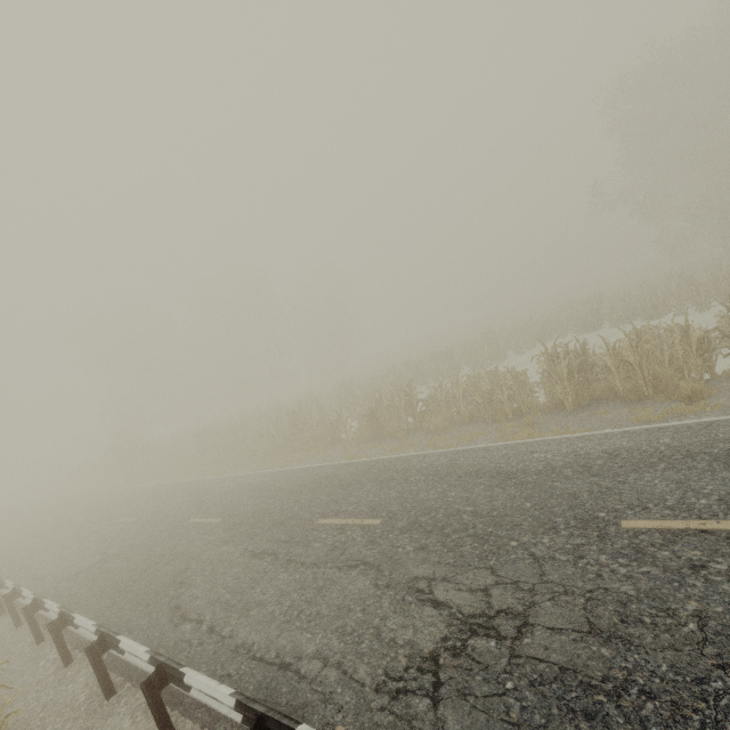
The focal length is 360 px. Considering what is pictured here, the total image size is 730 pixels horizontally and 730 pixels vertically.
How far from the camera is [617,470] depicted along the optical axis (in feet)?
20.6

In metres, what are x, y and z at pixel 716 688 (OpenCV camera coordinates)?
(2.85, 2.61, 2.95)

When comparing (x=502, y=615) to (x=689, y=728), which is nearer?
(x=689, y=728)

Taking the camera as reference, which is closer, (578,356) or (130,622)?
(130,622)

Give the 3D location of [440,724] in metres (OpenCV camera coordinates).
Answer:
(0.71, 3.39, 3.44)

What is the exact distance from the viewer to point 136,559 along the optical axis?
10102 millimetres

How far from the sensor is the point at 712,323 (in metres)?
16.3

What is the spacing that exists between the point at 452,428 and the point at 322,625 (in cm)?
829

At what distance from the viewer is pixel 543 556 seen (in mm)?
4941

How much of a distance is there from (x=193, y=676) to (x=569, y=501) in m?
5.67

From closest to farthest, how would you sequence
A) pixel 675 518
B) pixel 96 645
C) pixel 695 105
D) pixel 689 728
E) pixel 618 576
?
pixel 689 728 → pixel 618 576 → pixel 675 518 → pixel 96 645 → pixel 695 105

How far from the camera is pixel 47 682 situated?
6.51 meters

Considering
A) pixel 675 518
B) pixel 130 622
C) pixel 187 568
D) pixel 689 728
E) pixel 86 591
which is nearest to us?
pixel 689 728

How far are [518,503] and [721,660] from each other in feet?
10.6

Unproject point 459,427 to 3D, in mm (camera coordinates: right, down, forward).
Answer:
(3188, 2106, 12367)

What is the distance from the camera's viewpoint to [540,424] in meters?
10.1

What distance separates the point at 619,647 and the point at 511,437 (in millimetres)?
6659

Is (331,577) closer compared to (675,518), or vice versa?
(675,518)

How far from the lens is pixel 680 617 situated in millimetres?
3557

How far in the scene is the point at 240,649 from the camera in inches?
210
